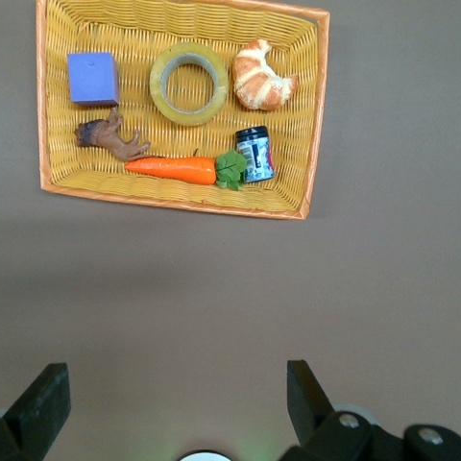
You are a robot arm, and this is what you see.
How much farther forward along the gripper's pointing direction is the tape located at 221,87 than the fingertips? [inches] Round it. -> Roughly 15 inches.
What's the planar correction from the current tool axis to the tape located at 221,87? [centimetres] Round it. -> Right by 4 centimetres; up by 22 centimetres.
